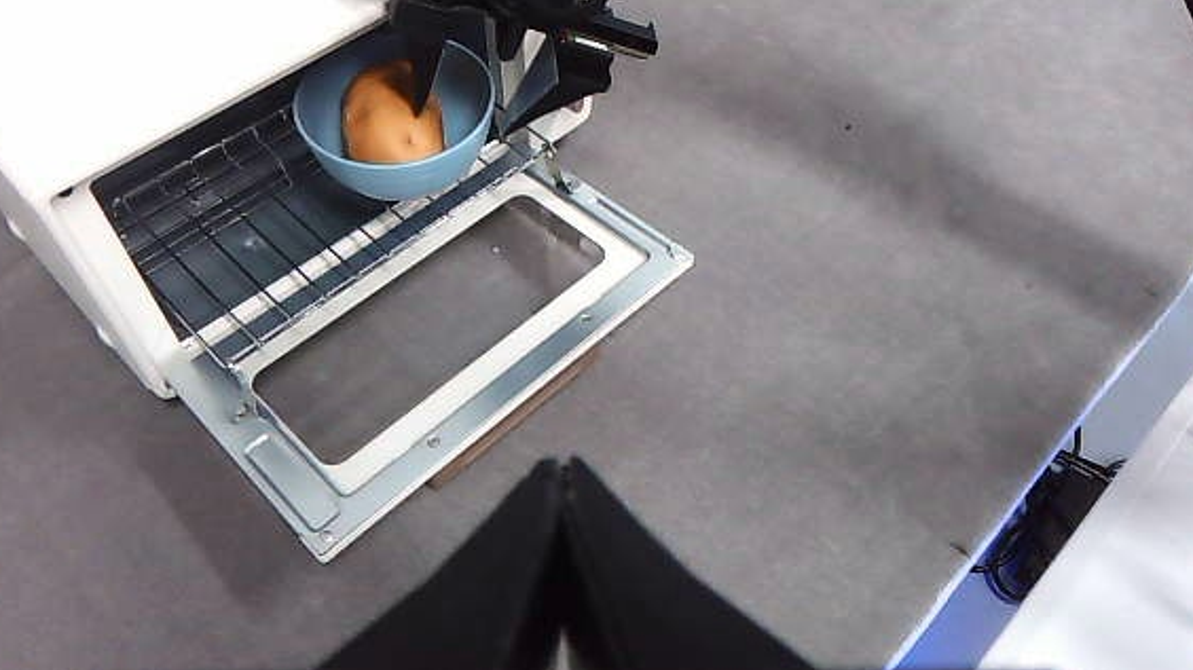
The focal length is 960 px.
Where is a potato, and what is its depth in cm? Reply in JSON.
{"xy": [388, 113], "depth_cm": 58.7}
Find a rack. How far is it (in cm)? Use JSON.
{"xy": [259, 222], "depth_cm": 65.3}
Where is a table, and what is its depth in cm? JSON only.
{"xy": [864, 170], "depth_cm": 71.4}
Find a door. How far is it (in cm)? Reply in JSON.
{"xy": [449, 341], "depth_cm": 63.0}
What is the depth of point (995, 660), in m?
0.488
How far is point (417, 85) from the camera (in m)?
0.570
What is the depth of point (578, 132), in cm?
74.8
